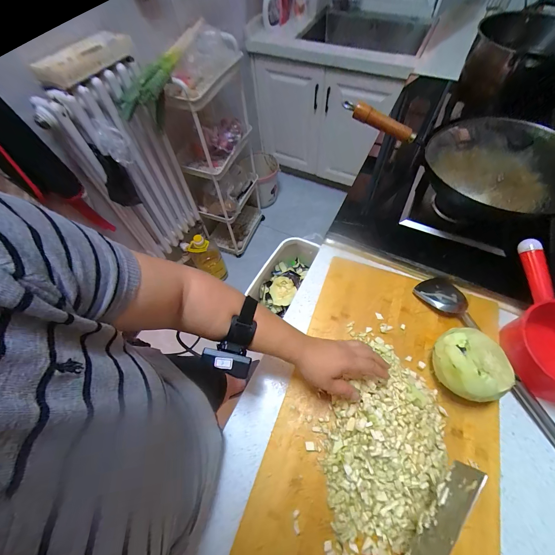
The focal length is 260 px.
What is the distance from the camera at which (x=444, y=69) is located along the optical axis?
1174 mm

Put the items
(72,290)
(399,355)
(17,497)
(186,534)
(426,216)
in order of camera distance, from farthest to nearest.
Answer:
1. (426,216)
2. (399,355)
3. (186,534)
4. (72,290)
5. (17,497)

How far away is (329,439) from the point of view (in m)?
0.431

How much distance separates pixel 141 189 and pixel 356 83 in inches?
43.57

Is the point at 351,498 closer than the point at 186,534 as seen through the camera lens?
No

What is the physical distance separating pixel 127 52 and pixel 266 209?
1.114 meters

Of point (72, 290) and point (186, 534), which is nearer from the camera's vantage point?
point (72, 290)

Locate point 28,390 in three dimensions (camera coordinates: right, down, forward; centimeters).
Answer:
(-15.8, 7.2, 16.5)

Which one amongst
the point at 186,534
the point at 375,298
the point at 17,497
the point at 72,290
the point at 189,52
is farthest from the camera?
the point at 189,52

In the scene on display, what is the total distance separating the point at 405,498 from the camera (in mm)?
384

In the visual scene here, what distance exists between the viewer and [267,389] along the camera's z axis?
49.5cm

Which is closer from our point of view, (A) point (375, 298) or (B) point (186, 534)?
(B) point (186, 534)

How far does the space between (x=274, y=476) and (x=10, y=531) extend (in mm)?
353

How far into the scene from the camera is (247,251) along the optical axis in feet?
5.578

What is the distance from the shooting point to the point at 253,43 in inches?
47.74

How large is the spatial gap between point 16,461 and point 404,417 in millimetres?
459

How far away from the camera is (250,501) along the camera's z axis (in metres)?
0.408

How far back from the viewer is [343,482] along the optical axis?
39.5 cm

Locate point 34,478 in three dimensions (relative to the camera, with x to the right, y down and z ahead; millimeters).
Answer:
(-150, 124, 161)

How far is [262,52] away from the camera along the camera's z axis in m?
1.284

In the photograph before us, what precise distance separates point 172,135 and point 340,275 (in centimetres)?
92.1

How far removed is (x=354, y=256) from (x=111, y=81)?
878 millimetres

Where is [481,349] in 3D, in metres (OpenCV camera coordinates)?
(0.322, 0.114, 0.411)
